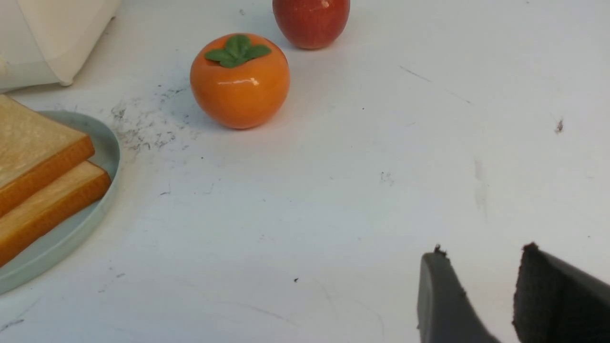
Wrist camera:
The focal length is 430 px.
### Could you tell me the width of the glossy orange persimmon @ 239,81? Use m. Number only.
0.081

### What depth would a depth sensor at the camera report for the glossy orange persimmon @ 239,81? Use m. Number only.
0.333

